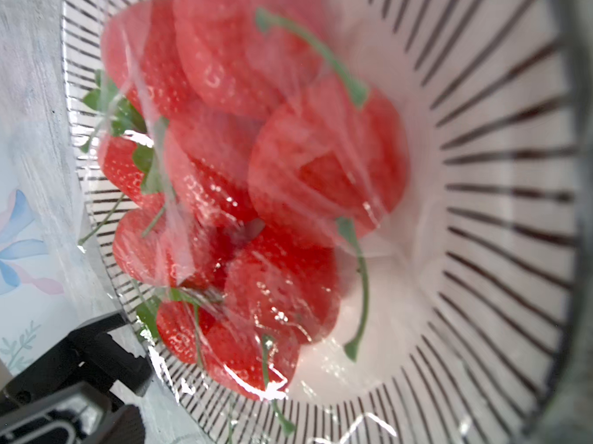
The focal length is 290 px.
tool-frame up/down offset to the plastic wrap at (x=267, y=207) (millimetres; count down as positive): -62
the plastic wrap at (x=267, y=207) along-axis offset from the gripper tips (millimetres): 15
